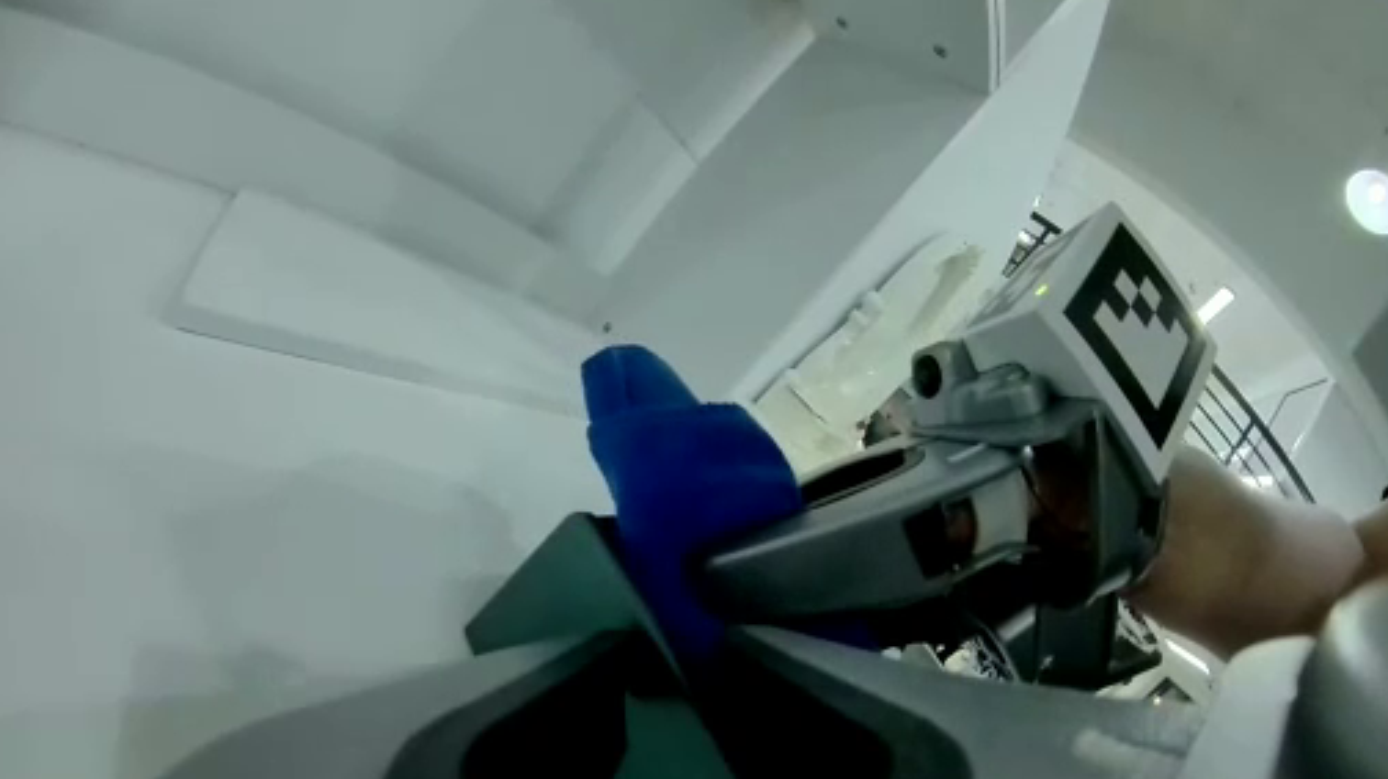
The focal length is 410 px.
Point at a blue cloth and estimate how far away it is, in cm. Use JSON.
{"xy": [692, 472], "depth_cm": 12.8}
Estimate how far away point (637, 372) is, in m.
0.136
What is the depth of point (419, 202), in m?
0.319
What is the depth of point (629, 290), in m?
0.510
